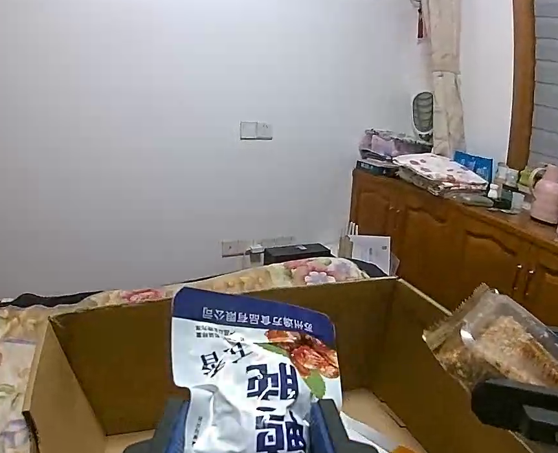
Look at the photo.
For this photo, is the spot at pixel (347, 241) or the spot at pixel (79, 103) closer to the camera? the spot at pixel (79, 103)
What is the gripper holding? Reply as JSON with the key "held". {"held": "white and blue printed food pouch"}
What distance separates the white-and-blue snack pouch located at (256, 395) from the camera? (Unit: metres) 0.12 m
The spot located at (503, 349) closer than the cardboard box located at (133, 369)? yes
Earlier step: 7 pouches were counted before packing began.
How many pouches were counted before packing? There were 7 pouches counted before packing began.
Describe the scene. An open cardboard box sits in the foreground of a room, with a printed food pouch above it and a clear packet near its right side. Behind it are floral fabric and a plain white wall with switches and sockets. A wooden cabinet on the right has assorted items on top, including a pink jug.
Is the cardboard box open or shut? Open
